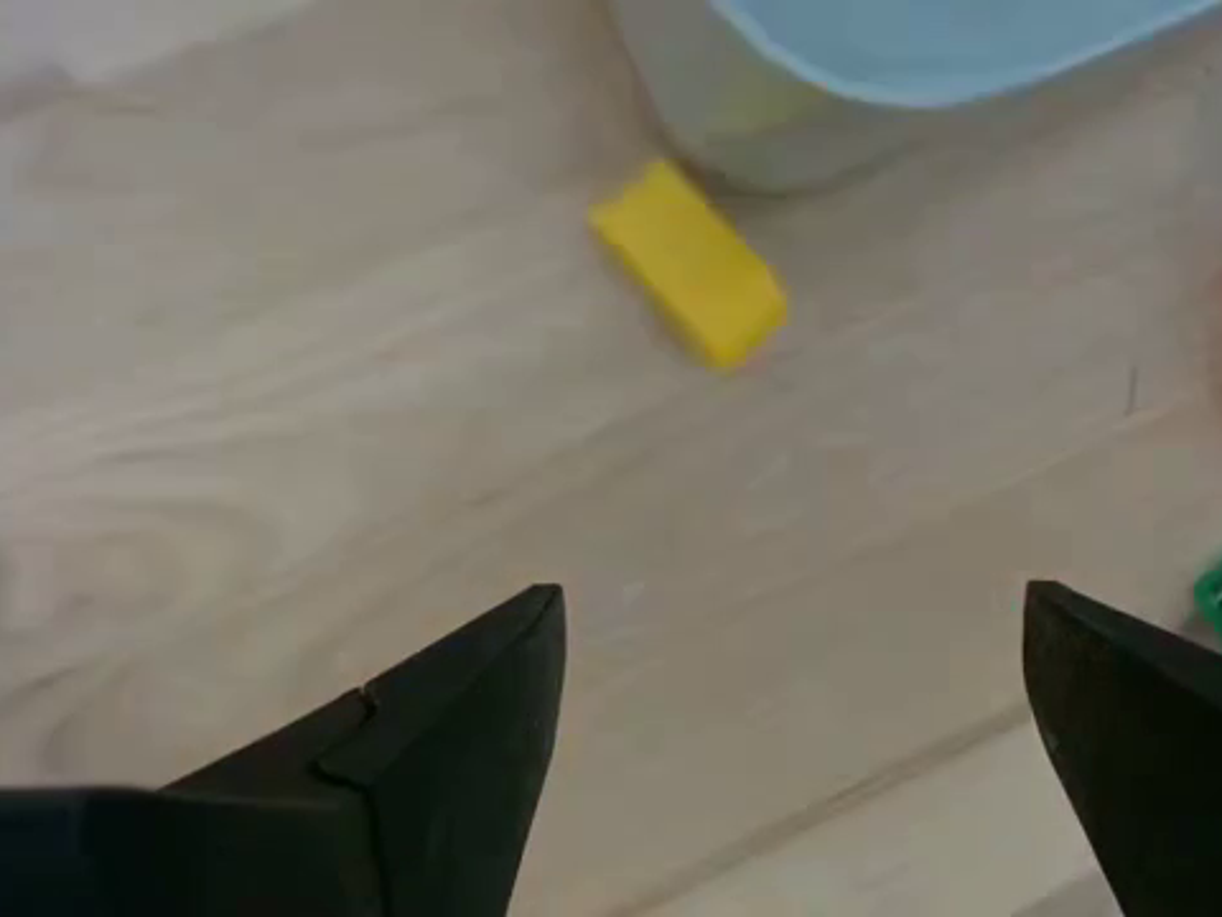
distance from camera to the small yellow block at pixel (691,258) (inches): 5.8
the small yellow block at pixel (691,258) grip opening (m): 0.018
